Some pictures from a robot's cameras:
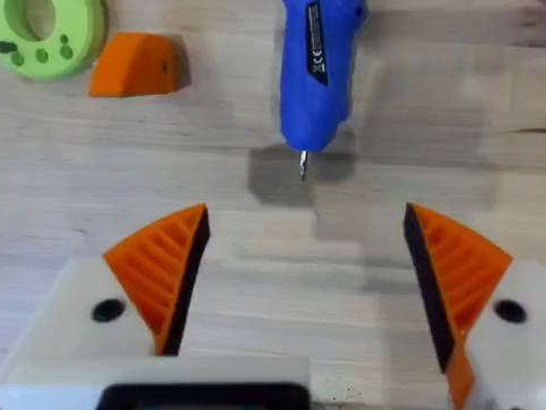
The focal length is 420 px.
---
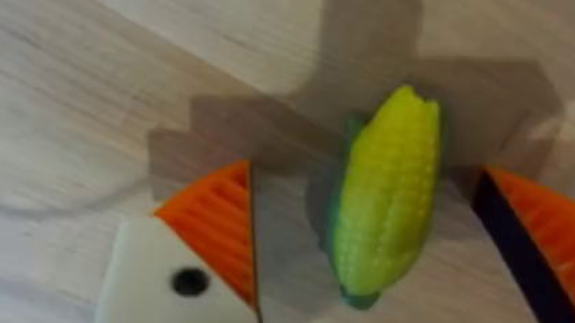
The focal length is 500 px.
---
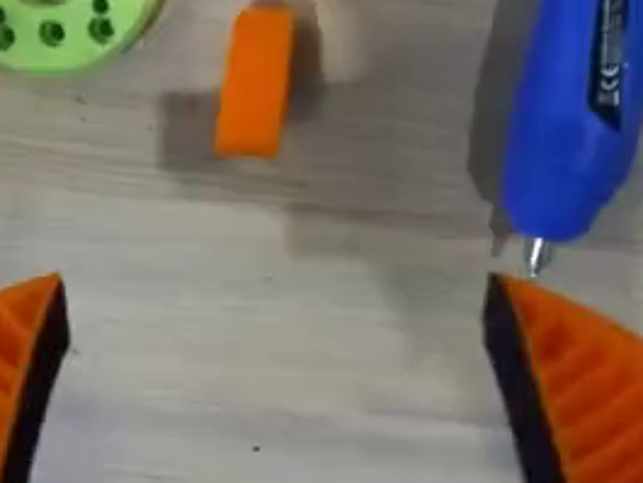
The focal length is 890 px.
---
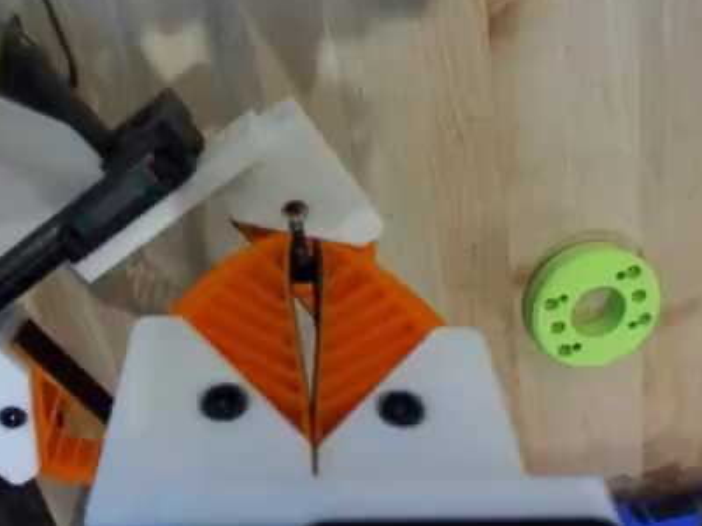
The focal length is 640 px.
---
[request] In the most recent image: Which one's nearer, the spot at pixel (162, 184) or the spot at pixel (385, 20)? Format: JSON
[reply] {"result": "spot at pixel (162, 184)"}
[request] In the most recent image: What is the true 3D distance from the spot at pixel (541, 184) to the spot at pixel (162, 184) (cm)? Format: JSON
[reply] {"result_cm": 29.6}
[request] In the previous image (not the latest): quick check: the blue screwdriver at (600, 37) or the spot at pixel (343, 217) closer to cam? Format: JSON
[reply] {"result": "blue screwdriver at (600, 37)"}
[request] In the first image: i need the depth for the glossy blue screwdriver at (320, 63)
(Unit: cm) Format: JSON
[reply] {"result_cm": 26.4}
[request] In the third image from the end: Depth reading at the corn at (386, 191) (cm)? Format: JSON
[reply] {"result_cm": 17.0}
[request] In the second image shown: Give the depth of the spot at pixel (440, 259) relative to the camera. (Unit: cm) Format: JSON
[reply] {"result_cm": 23.1}
